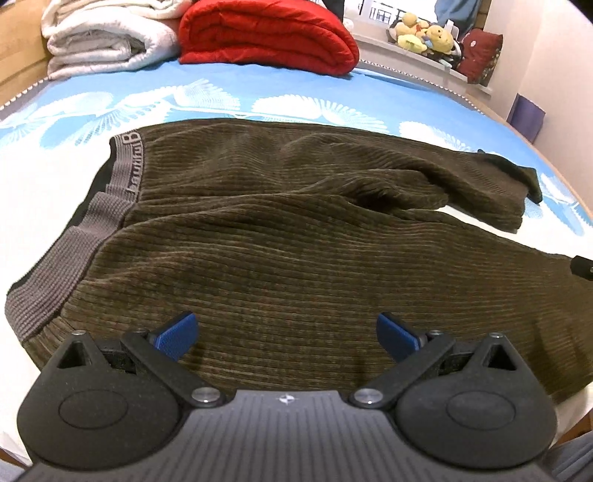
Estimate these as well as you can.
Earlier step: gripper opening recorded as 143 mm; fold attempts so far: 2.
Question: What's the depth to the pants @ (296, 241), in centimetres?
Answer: 22.9

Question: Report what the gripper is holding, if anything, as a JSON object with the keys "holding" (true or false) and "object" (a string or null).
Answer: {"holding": false, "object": null}

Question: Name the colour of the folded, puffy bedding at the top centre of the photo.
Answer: Bright red

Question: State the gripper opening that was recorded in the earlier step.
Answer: The recorded gripper opening was 143 mm.

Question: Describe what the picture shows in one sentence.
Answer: A pair of dark olive-brown ribbed pants lies spread on a bed with a blue and white patterned sheet, with folded bedding and some plush toys behind it and a gripper with two blue-tipped fingers in front.

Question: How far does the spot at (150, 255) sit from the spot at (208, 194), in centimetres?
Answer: 10.1

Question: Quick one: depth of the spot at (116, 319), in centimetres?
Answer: 15.5

